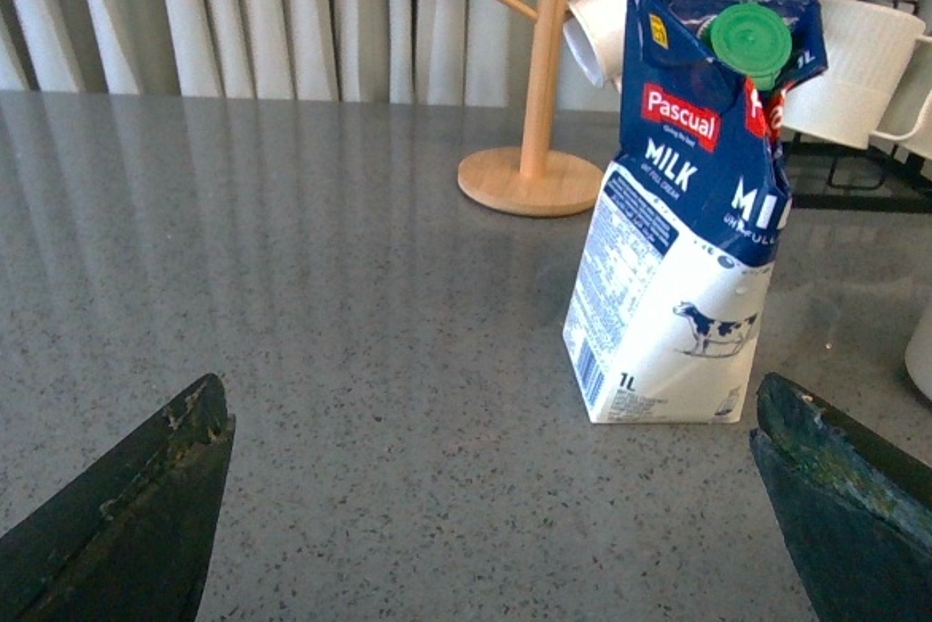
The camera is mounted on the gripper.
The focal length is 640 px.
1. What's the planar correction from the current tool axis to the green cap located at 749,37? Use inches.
right by 4.2 inches, up by 0.9 inches
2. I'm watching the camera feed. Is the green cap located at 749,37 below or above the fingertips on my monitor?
above
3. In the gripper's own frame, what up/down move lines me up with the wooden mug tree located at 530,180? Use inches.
down by 5.7 inches
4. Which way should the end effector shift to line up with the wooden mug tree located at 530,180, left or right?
right
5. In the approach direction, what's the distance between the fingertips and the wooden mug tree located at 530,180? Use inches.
16.2 inches
